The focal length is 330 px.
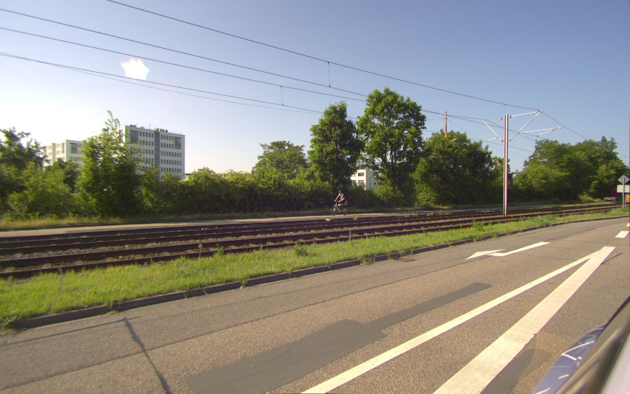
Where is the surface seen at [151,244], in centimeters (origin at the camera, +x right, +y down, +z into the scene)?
(-515, 158, 1053)

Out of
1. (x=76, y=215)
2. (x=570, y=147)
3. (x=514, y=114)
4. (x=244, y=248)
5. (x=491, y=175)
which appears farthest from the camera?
(x=570, y=147)

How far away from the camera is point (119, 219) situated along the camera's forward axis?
59.6ft

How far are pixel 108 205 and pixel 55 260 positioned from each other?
11.6m

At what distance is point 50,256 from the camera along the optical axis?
8240mm

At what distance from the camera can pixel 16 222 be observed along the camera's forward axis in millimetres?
15746

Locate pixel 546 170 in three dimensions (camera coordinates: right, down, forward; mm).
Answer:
(40601, -3733, 56063)

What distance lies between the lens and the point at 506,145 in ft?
79.5

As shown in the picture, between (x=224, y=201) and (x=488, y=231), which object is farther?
(x=224, y=201)

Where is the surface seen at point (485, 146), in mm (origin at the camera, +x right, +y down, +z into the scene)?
(22121, -5617, 41215)

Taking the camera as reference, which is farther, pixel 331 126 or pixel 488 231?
pixel 331 126

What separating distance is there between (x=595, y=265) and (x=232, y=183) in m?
19.8

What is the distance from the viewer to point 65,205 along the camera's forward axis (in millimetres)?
17890

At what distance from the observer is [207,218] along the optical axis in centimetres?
2038

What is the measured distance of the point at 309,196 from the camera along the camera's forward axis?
26844mm

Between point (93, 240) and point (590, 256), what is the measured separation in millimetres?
14704

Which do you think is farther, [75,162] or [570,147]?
[570,147]

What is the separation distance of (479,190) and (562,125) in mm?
21625

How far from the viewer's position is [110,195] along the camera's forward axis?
18.6 metres

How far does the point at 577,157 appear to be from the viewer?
6138cm

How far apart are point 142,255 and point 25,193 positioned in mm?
13207

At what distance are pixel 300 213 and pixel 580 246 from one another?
17267 mm

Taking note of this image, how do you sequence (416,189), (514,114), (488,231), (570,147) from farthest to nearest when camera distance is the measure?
(570,147), (416,189), (514,114), (488,231)
